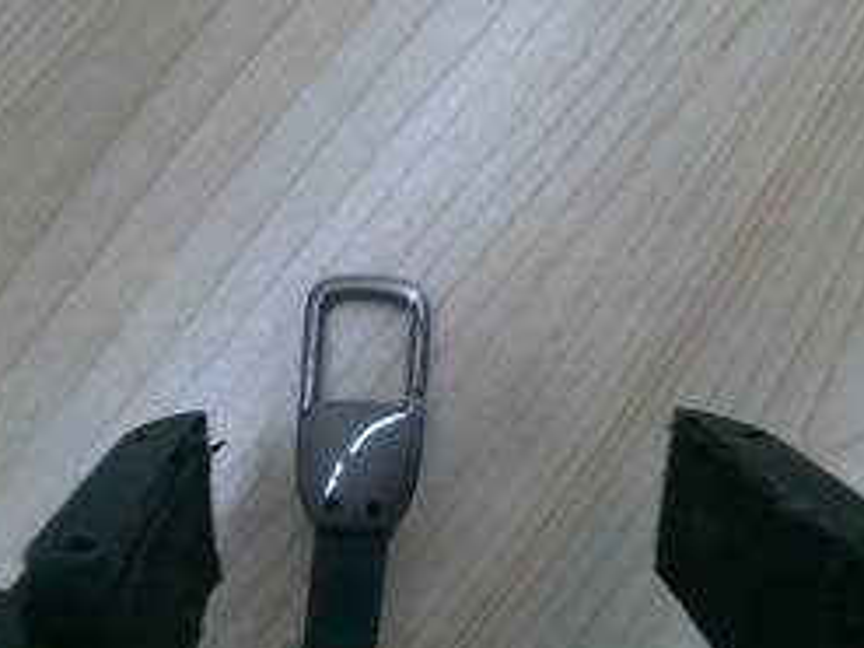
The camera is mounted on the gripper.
Prompt: Determine whether the key clip at 358,446 is narrower than 1 cm. (Y/N)
Response: N

Prompt: length the key clip at 358,446 please
[centimetres] Reply in plain English.
Response: It comes to about 4.3 cm.

Prompt: What's the camera depth reading for the black strap at 344,607 (centimetres)? Reply in plain English.
Response: Looks like 11.8 cm.

